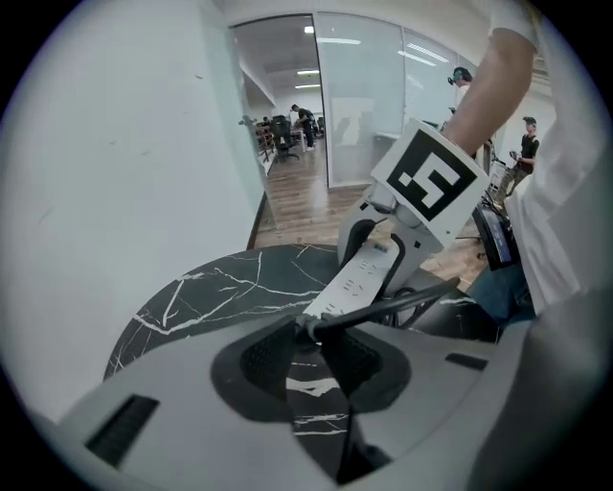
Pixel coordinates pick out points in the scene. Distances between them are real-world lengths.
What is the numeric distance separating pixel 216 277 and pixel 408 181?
1.009 feet

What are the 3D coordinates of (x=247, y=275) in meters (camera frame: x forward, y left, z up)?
(0.238, 0.104, -0.053)

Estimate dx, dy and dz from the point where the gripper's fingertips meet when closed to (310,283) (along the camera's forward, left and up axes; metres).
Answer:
(0.107, 0.003, -0.005)

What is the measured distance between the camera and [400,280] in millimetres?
152

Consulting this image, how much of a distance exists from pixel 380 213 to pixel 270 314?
19.2 cm

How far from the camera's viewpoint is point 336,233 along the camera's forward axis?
1.348 meters

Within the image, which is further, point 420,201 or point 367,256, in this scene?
point 367,256

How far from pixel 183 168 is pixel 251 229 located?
0.851 m

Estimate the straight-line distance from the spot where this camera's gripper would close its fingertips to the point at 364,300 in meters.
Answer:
0.079

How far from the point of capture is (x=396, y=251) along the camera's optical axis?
0.681 ft

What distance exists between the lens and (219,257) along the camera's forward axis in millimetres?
768

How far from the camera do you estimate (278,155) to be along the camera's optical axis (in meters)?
3.629

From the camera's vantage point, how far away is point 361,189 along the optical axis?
200.5 centimetres

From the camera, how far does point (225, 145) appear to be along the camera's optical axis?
2.922ft

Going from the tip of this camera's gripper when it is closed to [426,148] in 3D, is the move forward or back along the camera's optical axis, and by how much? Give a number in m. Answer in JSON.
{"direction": "back", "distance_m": 0.035}

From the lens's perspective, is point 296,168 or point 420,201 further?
point 296,168

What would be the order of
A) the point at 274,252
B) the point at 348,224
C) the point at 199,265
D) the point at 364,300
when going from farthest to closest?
the point at 199,265
the point at 274,252
the point at 348,224
the point at 364,300

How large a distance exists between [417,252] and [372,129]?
2.225 m

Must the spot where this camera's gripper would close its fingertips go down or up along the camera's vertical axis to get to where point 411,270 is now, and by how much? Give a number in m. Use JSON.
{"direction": "up", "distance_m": 0.025}

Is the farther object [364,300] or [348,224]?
[348,224]

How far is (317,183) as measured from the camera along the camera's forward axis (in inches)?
88.89

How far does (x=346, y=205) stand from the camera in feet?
5.581

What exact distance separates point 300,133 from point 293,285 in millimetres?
4567

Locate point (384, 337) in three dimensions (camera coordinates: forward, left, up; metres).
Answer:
(0.061, -0.039, -0.047)

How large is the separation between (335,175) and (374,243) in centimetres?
208.8

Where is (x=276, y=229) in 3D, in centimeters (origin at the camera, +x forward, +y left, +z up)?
(147.0, 32.2, 16.2)

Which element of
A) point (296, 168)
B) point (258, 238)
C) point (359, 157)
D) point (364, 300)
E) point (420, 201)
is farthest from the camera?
point (296, 168)
